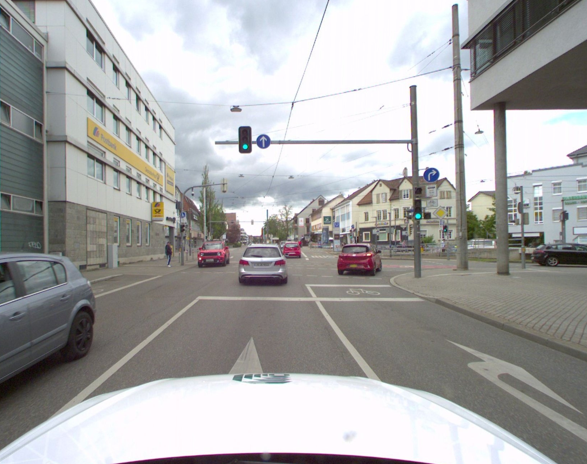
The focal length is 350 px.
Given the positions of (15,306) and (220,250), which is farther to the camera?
(220,250)

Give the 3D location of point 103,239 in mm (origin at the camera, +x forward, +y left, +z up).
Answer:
(19728, 11474, -447)

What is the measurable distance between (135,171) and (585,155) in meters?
51.2

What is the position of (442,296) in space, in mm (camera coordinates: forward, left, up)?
(9441, -3761, -1662)

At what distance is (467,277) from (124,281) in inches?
532

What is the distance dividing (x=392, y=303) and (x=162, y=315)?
5.71 m

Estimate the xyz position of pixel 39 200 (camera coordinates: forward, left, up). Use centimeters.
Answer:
(1501, 1185, 146)

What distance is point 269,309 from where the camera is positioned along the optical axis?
7.94 m

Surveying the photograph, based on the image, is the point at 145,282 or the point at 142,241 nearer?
the point at 145,282

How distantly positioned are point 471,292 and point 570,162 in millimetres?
45788

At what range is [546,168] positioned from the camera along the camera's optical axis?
1866 inches

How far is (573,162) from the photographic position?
45663mm

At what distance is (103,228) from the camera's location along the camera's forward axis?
1984 centimetres

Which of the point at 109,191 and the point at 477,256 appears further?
the point at 477,256

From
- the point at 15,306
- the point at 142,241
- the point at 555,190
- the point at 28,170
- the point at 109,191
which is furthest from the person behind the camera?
the point at 555,190

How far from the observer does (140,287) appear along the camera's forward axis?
38.7ft

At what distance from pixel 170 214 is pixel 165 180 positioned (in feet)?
13.0

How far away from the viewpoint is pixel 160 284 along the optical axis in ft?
41.5

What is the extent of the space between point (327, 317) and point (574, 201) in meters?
50.0

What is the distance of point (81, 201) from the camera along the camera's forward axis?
17.2 metres

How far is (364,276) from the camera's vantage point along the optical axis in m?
15.9

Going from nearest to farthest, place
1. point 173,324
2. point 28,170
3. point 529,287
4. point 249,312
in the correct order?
point 173,324 → point 249,312 → point 529,287 → point 28,170

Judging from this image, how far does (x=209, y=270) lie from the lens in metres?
19.1
